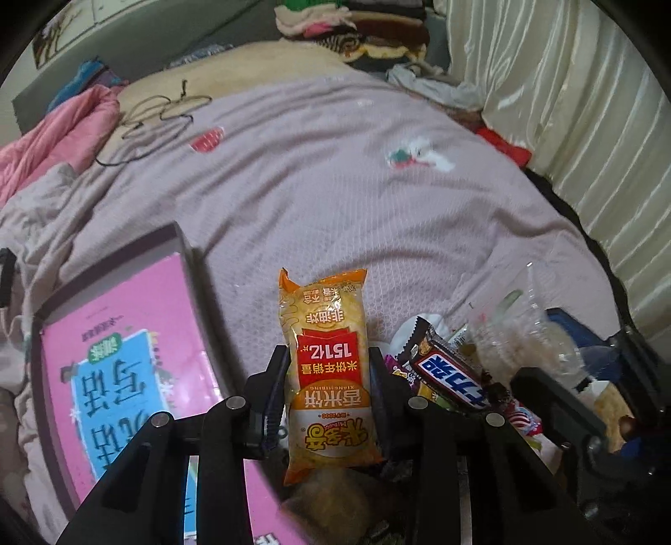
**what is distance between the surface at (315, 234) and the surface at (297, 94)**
36.6 cm

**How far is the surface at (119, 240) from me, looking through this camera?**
20.6 cm

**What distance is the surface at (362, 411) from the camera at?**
9.3 cm

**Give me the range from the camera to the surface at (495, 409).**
12.5 cm

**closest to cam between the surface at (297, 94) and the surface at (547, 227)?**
The surface at (547, 227)

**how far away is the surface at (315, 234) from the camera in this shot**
21.9 cm

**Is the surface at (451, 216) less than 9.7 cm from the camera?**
No

